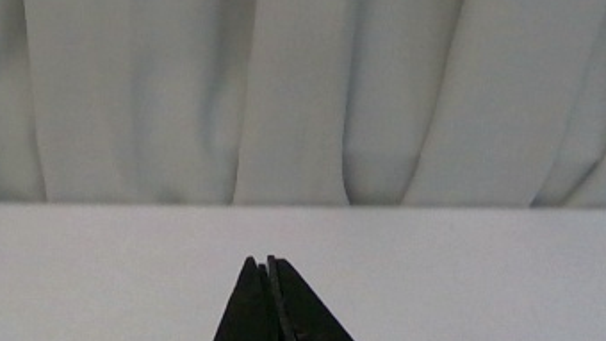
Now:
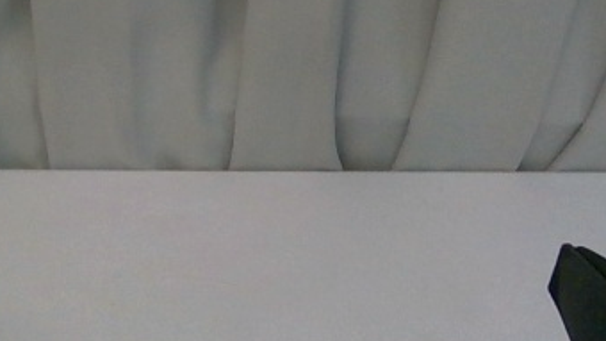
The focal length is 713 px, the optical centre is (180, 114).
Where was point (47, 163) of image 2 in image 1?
[44, 197]
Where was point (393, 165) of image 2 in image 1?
[401, 200]
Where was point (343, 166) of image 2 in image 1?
[350, 202]
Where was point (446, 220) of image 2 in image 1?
[458, 260]
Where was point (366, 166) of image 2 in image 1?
[374, 202]
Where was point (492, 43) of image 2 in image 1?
[507, 79]
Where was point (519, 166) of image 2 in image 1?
[533, 203]
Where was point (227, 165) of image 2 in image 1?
[230, 199]
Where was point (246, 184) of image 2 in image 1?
[250, 220]
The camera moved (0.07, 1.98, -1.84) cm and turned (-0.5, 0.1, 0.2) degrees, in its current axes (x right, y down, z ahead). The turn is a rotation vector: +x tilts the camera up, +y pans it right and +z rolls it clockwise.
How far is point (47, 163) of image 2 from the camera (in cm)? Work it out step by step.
Match in image 1: (44, 197)
Lens distortion: small
Corrected for the turn = (44, 197) rotated by (0.5, -0.1, -0.2) degrees = (43, 191)
Disparity in y = 191 - 163 = 28 px
Pixels from centre = 191 - 114 = 77 px
Depth = (focal length · move down - pixels from centre · move ahead) / disparity = (713 · 1.98 - 77 · (-1.84)) / 28 = (1411.74 - (-141.68)) / 28 = 1553.42 / 28 = 55.5 cm
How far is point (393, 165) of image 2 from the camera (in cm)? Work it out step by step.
Match in image 1: (401, 200)
Lens distortion: small
Corrected for the turn = (401, 200) rotated by (0.5, -0.1, -0.2) degrees = (400, 193)
Disparity in y = 193 - 165 = 28 px
Pixels from centre = 193 - 114 = 79 px
Depth = (focal length · move down - pixels from centre · move ahead) / disparity = (713 · 1.98 - 79 · (-1.84)) / 28 = (1411.74 - (-145.36)) / 28 = 1557.1 / 28 = 55.6 cm
